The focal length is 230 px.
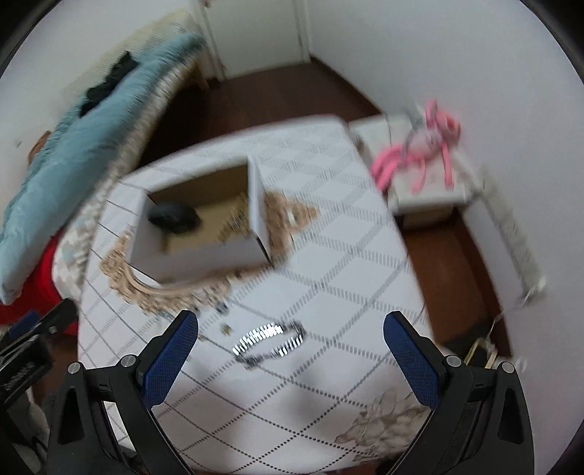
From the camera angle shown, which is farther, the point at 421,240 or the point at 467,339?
the point at 421,240

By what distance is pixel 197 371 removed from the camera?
0.229 meters

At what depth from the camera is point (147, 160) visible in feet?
3.918

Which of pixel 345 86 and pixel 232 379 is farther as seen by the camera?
pixel 345 86

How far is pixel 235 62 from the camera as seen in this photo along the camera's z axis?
5.056 ft

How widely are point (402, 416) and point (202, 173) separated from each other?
39.3 cm

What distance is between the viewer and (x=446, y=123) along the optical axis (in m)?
0.486

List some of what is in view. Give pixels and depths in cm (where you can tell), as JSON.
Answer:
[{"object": "black band", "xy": [173, 219]}, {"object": "open cardboard box", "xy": [204, 252], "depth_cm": 23.3}, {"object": "wooden bead bracelet", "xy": [235, 219]}, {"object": "silver chain bracelet", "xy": [268, 342]}, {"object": "pink plush toy", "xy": [423, 143], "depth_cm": 58.9}]

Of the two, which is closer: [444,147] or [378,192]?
[378,192]

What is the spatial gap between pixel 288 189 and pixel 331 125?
190mm

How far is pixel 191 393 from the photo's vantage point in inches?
8.49

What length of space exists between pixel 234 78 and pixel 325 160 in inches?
80.83

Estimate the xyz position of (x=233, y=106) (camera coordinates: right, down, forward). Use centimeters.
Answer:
(-40.1, -101.7, 134.0)

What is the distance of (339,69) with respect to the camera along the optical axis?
125.4 centimetres

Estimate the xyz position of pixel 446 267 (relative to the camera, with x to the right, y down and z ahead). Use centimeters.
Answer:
(56.2, 6.8, 66.6)

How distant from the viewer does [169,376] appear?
7.1 centimetres

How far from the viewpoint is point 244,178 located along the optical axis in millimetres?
298

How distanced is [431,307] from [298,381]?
61.3cm
